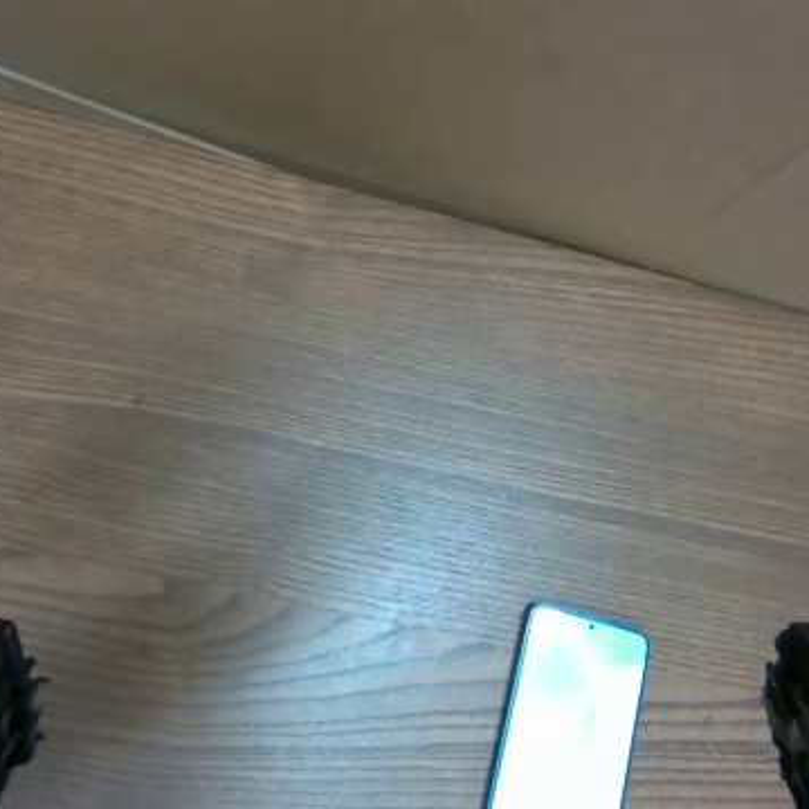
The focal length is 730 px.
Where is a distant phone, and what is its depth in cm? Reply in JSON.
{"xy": [574, 702], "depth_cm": 40.9}
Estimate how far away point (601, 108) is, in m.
0.345
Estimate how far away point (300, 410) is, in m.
0.425
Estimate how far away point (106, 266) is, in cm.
42.3
